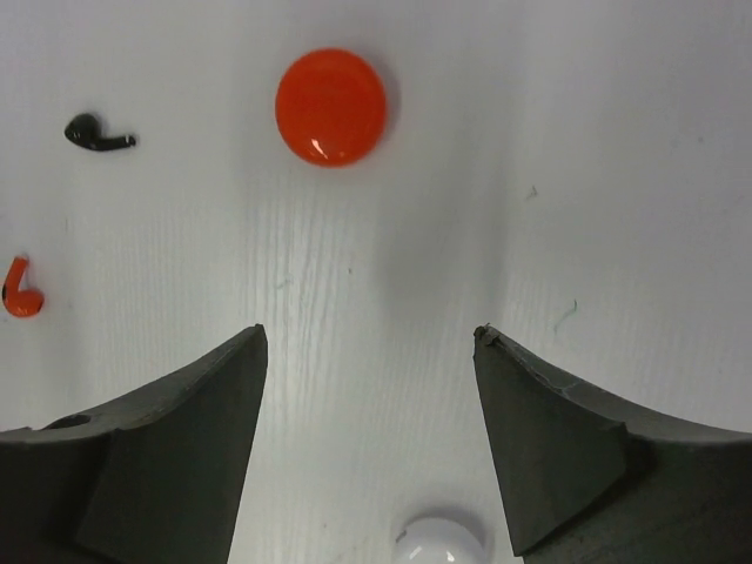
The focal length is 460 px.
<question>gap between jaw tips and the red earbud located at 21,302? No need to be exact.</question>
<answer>8 in.</answer>
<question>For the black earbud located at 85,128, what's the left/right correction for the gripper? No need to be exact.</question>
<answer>Left by 6 in.</answer>
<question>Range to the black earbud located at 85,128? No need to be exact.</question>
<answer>9 in.</answer>
